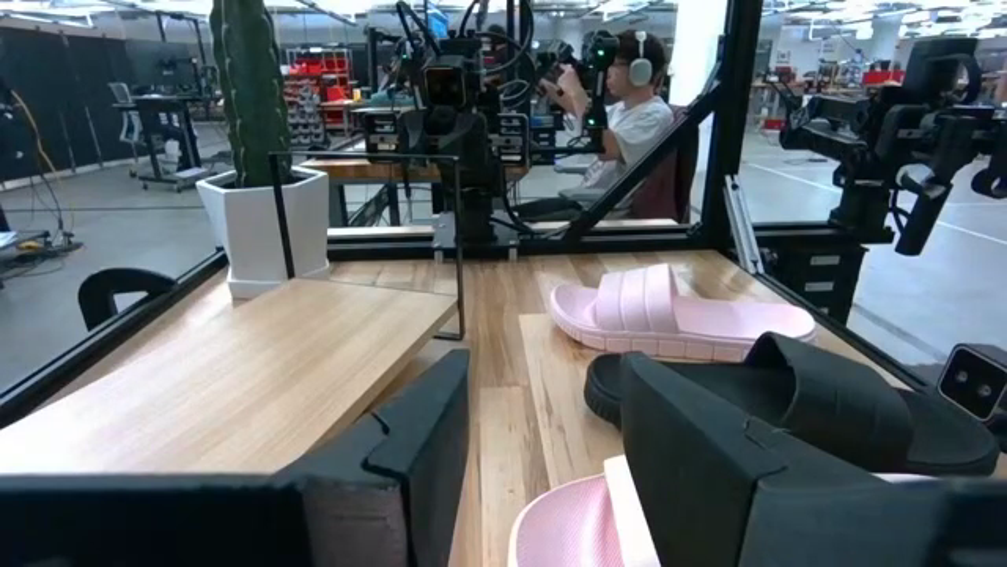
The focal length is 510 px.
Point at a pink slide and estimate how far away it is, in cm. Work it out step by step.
Pixel: (631, 315)
Endpoints: (551, 300), (814, 325)
Apparent size = √((814 - 551)² + (325 - 300)²) = 264 px
Real size ≈ 26.9 cm
Distance from the camera = focal length · real size / apparent size = 510 · 26.9 / 264 = 52.0 cm
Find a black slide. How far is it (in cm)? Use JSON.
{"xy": [889, 427], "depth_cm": 30.9}
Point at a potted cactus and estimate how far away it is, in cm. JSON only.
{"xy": [236, 191], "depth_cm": 55.8}
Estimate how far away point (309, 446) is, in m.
0.313
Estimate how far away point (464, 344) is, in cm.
52.3
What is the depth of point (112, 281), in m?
0.587
